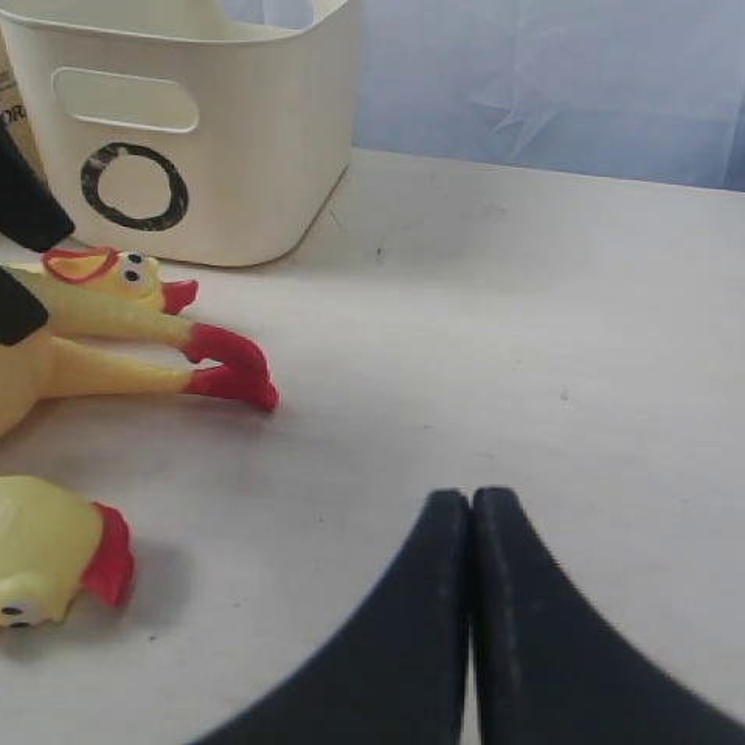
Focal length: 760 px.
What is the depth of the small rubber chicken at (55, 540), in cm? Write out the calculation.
Real size ≈ 4.8 cm
Opposite edges: (55, 486), (55, 621)
Size in the image = 621 - 486 = 135 px
Depth = focal length × real size / size in the image = 760 × 4.8 / 135 = 27.0 cm
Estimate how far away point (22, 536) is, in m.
0.269
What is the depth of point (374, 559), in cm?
32.0
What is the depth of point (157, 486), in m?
0.342
